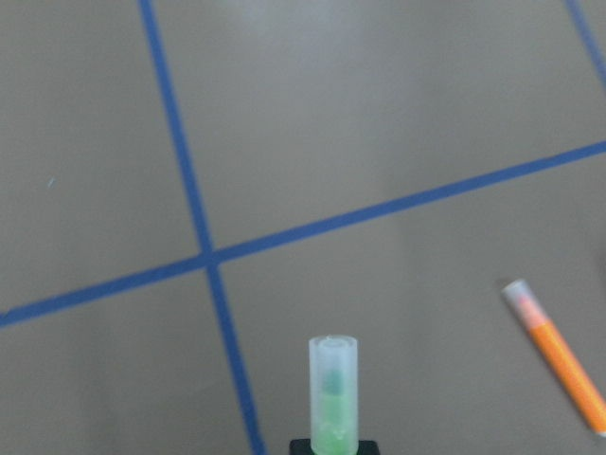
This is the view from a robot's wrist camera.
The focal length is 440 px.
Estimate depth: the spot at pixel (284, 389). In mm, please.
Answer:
Approx. 311 mm.
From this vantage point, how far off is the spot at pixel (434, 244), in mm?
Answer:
Approx. 358 mm.
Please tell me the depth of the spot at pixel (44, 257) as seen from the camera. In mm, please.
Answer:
Approx. 304 mm.
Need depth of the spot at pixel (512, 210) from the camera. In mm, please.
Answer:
Approx. 378 mm.
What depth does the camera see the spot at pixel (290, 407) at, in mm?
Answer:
Approx. 309 mm.
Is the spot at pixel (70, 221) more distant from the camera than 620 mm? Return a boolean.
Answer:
False
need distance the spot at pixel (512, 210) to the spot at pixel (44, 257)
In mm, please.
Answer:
Approx. 369 mm.
